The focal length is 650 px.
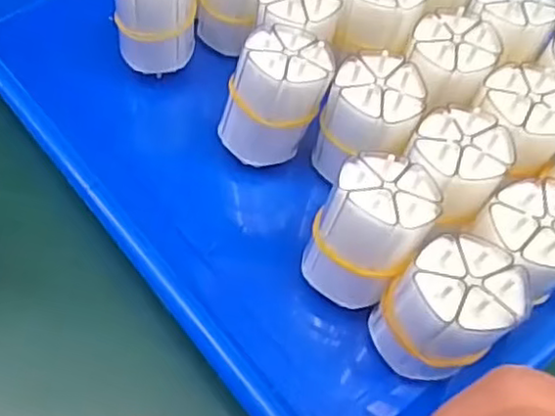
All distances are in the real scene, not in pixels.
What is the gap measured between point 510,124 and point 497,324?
8.7 cm

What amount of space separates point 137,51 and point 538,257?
204 mm

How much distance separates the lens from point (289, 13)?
0.994 ft

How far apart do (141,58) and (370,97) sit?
123 millimetres

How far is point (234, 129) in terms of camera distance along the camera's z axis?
313 millimetres

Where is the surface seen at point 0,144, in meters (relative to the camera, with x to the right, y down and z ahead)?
(-0.136, -0.031, 0.301)

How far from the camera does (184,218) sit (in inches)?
12.21

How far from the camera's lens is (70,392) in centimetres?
27.1

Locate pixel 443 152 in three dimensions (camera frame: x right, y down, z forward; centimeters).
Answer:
(6.3, -2.2, 27.0)

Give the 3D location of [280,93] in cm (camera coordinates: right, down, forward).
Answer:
(0.0, -4.9, 28.1)

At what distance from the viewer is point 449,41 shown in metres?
0.30

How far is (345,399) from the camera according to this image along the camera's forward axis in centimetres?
27.0

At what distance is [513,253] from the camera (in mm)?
252

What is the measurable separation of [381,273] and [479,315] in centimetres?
3.9

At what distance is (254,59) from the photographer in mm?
280

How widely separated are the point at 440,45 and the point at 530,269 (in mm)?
106

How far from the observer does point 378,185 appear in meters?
0.26

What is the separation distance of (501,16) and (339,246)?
0.14 m
